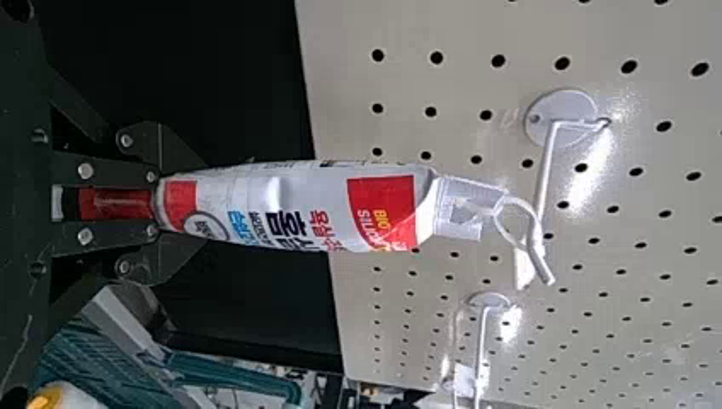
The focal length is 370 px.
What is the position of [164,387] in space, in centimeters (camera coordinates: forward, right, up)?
(31.5, -17.0, -15.9)

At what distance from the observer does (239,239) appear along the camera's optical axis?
12.4 cm

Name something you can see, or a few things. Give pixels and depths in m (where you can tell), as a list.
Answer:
- tube (298, 207): 0.112 m
- white hook (545, 176): 0.158 m
- clear ring (516, 224)

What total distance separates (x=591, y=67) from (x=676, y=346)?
0.916 feet

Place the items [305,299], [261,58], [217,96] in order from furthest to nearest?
1. [305,299]
2. [217,96]
3. [261,58]

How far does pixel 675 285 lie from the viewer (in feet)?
0.85

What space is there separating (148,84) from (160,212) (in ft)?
0.48

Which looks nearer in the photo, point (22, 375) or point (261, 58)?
point (22, 375)

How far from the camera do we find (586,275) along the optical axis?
265 mm

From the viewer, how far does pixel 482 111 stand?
197 millimetres

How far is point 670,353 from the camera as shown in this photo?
0.32 m

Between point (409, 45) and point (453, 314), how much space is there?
0.24 metres

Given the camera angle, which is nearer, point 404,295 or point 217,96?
point 217,96

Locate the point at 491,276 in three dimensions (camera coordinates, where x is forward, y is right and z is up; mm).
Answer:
(284, 100, -57)

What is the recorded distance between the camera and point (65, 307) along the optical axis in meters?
0.10

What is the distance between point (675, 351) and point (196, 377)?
400 mm

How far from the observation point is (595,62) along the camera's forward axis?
6.63 inches

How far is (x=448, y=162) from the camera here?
0.22 metres
